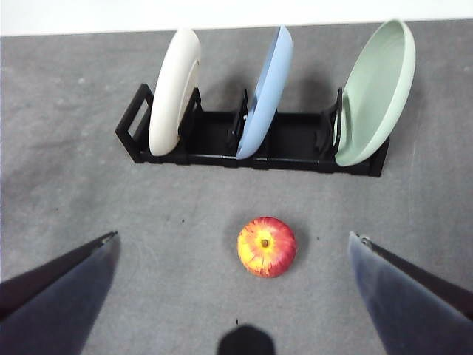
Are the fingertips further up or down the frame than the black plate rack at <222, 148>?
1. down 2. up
1.
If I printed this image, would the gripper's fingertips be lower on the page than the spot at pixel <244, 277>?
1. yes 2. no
2.
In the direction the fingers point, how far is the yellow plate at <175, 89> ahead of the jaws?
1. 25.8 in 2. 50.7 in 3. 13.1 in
3.
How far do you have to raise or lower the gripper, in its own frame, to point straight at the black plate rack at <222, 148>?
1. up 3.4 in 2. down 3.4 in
2.
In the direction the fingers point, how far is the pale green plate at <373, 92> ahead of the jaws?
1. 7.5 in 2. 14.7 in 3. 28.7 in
2.
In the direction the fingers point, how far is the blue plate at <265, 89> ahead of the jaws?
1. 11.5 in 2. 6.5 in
1.
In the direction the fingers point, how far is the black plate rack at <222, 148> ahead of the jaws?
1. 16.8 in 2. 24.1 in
1.
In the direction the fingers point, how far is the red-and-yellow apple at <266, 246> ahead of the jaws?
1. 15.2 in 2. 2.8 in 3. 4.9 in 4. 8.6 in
4.
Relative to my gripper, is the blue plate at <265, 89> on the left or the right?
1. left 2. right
2.
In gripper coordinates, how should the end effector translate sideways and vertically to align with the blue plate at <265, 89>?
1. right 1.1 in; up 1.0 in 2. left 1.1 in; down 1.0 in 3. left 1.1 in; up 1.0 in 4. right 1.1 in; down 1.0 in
1.
